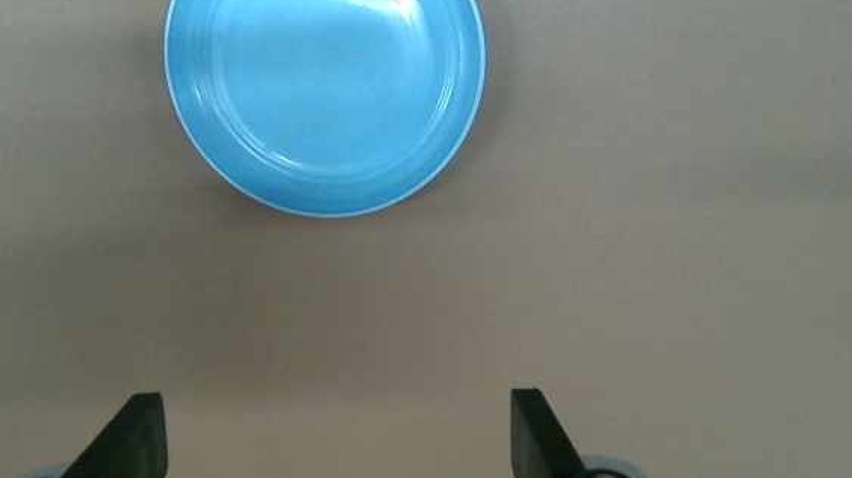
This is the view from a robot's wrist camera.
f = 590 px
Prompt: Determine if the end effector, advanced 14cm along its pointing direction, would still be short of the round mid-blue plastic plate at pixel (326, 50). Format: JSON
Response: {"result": true}

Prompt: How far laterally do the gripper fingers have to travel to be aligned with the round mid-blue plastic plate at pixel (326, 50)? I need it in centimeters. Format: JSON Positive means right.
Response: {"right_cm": -2.0}

